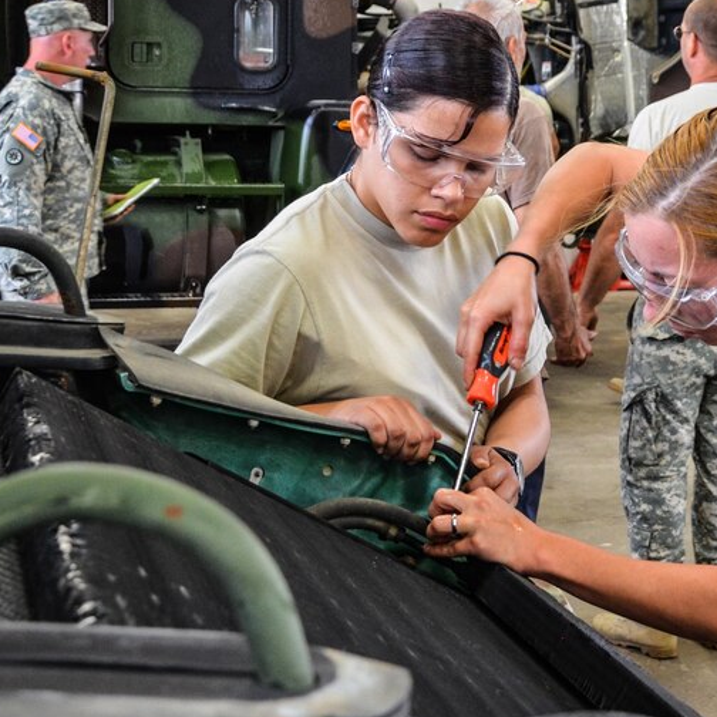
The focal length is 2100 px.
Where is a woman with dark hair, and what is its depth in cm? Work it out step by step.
Position in the image: (391, 266)
Endpoints: (359, 424), (447, 10)
Apparent size = sqrt((447 - 359)^2 + (424 - 10)^2) = 423 px
True size: about 44.2 cm
Depth = focal length * true size / apparent size = 2100 * 44.2 / 423 = 219.4 cm
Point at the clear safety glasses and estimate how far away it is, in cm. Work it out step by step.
Position in the image: (441, 161)
Endpoints: (380, 140), (508, 181)
Apparent size = sqrt((508 - 380)^2 + (181 - 140)^2) = 134 px
True size: about 13.8 cm
Depth = focal length * true size / apparent size = 2100 * 13.8 / 134 = 216.3 cm
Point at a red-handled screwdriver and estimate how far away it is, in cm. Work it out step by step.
Position in the image: (485, 384)
Endpoints: (457, 490), (502, 323)
Apparent size = sqrt((502 - 457)^2 + (490 - 323)^2) = 173 px
True size: about 18.3 cm
Depth = focal length * true size / apparent size = 2100 * 18.3 / 173 = 222.1 cm
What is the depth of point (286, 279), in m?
2.170
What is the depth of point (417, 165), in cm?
214.4
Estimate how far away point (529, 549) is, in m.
1.923
